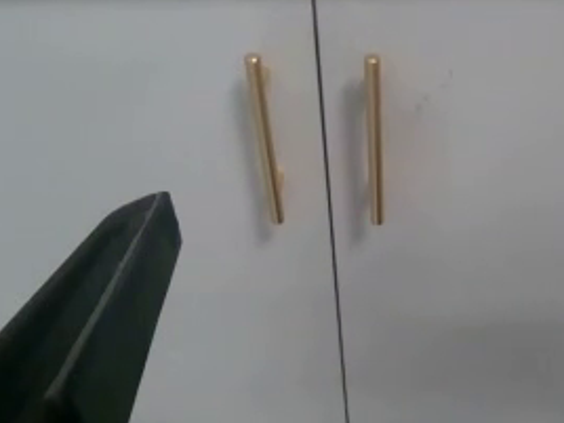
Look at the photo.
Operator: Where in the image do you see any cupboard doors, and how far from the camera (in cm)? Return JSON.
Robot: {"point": [325, 234], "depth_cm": 53.8}
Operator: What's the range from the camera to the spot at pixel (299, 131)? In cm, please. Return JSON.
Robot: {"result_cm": 48.1}
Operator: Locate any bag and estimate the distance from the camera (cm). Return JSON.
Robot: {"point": null, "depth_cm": null}
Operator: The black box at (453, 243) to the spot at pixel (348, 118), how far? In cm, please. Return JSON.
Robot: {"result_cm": null}
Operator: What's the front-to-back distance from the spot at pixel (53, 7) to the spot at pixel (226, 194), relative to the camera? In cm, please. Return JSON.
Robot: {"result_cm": 7.3}
